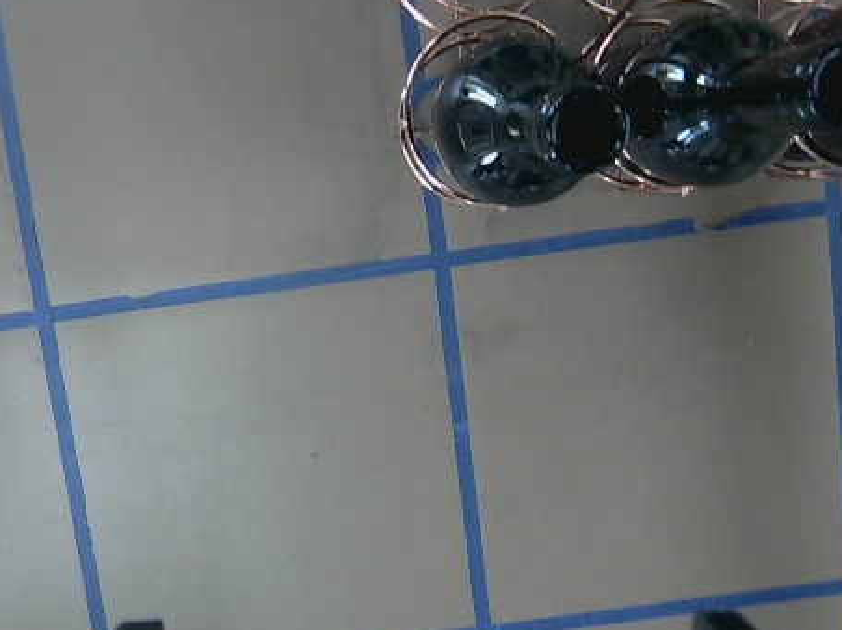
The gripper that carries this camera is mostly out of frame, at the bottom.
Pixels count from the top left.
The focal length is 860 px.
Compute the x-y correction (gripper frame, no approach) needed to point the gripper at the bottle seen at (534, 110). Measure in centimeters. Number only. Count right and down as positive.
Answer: [4.3, -10.9]
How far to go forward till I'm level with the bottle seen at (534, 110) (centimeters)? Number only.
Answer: 12.6
